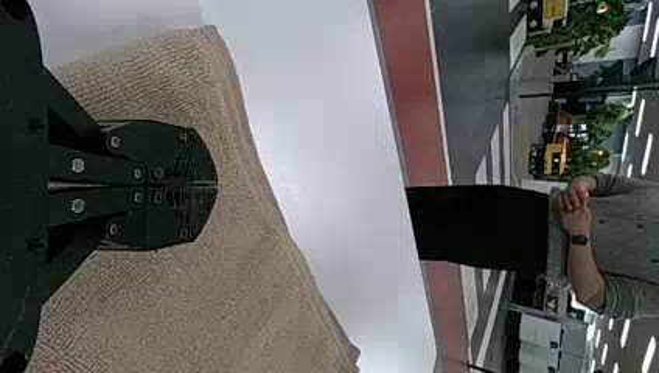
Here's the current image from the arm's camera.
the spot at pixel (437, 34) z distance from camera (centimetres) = 287.3
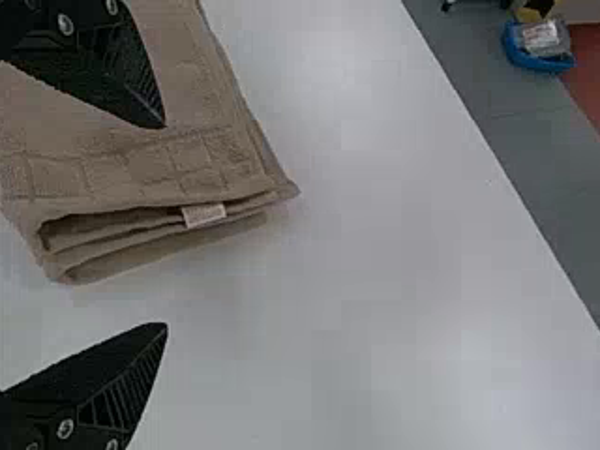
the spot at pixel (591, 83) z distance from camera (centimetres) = 192.2
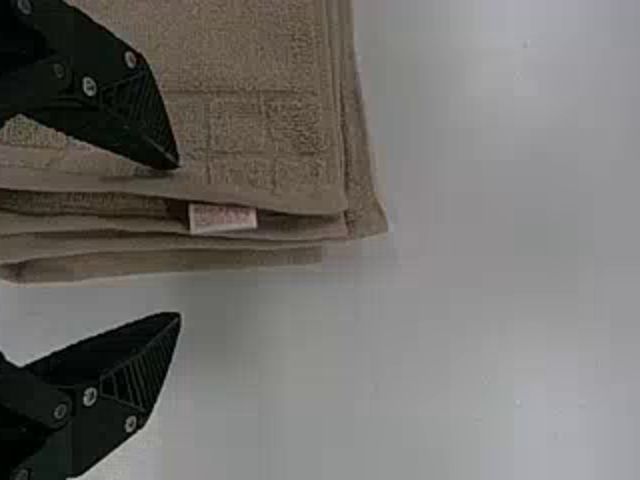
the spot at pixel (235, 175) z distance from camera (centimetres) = 20.0
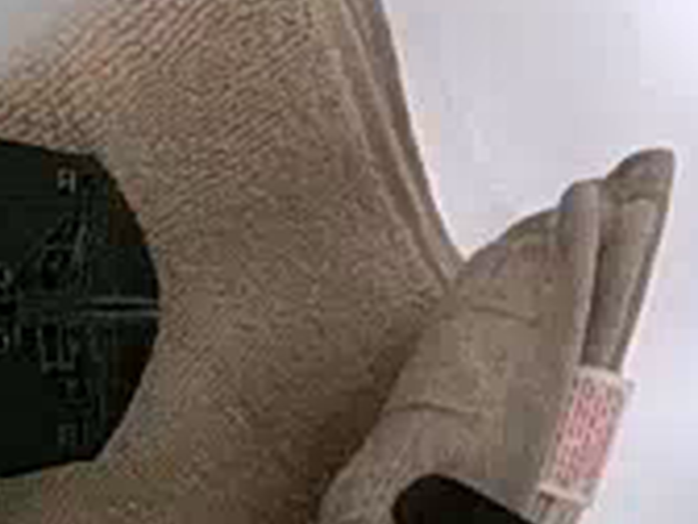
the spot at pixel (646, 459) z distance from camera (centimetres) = 41.6
